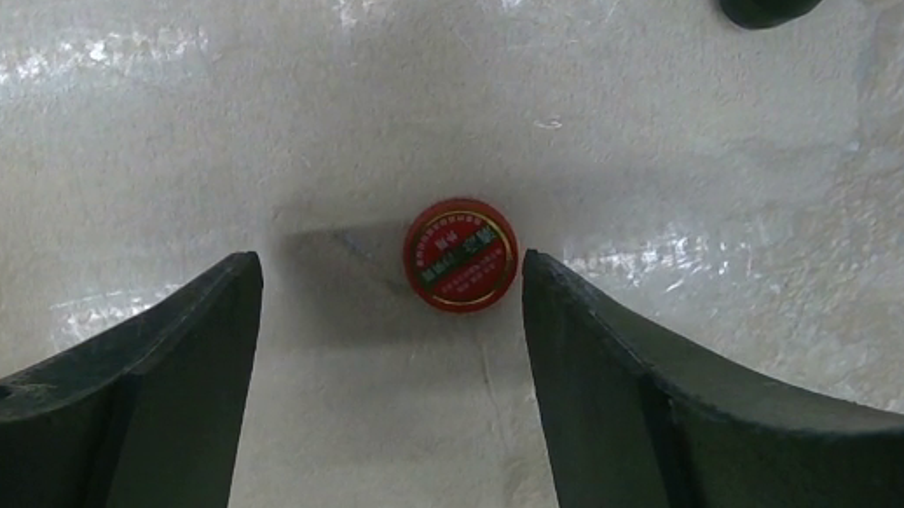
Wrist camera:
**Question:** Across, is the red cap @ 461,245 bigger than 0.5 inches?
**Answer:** yes

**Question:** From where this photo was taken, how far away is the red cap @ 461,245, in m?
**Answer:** It's about 0.15 meters away.

